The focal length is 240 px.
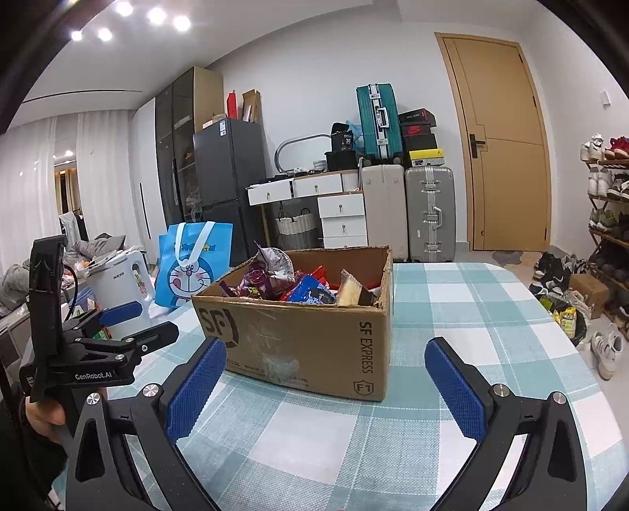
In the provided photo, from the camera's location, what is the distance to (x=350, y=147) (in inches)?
86.32

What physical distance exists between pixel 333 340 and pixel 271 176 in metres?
3.072

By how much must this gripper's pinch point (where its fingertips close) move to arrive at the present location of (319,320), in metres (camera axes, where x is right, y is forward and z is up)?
(-0.006, 0.061, -0.002)

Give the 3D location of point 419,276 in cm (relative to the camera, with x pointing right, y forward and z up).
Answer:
(20.4, 50.3, -0.7)

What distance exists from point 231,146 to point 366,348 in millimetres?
2754

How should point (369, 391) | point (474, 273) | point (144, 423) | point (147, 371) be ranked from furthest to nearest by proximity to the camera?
1. point (474, 273)
2. point (147, 371)
3. point (369, 391)
4. point (144, 423)

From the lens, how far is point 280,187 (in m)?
2.391

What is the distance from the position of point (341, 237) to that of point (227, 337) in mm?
2204

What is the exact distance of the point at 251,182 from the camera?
2613 mm

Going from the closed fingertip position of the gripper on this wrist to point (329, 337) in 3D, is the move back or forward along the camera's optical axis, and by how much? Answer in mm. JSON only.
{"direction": "forward", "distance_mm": 65}

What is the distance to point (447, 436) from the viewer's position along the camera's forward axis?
158mm

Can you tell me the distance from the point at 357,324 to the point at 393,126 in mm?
2387

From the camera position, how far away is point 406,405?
204mm

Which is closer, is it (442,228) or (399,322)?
(399,322)

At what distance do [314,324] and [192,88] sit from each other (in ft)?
11.862

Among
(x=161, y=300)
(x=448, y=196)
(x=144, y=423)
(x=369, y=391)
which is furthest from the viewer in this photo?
(x=448, y=196)

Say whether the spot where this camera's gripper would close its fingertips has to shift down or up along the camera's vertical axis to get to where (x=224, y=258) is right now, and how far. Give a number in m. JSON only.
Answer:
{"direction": "up", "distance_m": 0.078}

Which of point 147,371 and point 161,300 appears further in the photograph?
point 161,300

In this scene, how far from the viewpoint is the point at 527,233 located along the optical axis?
2.328 metres

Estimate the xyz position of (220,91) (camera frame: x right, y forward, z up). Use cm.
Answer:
(-151.9, 248.1, 260.8)

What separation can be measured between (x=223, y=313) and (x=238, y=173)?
103.01 inches

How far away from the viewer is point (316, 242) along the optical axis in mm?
2690

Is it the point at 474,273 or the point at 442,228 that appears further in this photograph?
the point at 442,228

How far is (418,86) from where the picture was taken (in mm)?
2074

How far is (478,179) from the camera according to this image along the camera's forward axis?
2.341 metres

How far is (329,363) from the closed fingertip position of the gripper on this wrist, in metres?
0.089

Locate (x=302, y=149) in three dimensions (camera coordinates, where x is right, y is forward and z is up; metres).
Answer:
(-0.287, 2.651, 1.499)
